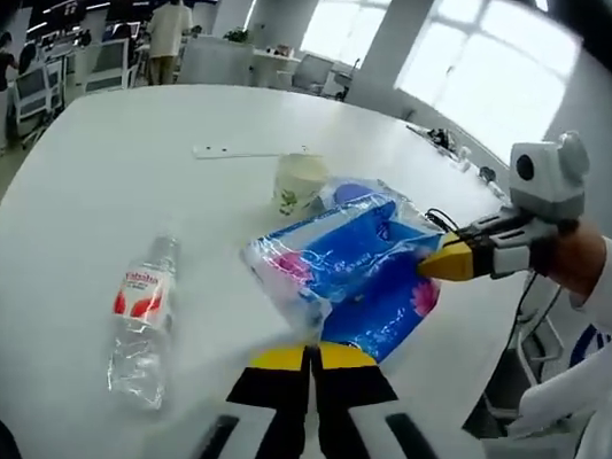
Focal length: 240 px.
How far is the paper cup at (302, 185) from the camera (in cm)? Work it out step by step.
Actual size ~ 6.2 cm
Edge pixels: (274, 183), (321, 187)
Apparent size = sqrt((321 - 274)**2 + (187 - 183)**2) = 47 px
Depth = focal length * actual size / apparent size = 240 * 6.2 / 47 = 31.7 cm
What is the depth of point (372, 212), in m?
0.186
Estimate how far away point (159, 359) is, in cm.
14.0
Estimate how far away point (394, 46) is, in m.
2.143
